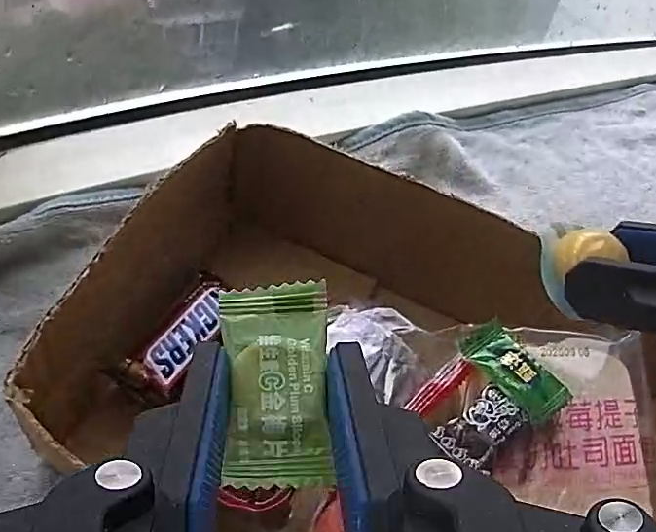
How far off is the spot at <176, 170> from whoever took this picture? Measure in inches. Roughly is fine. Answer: 9
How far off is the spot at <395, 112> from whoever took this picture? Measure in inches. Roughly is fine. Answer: 15
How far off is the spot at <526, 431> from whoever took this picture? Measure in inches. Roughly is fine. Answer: 9
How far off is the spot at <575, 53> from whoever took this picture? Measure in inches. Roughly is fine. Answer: 19
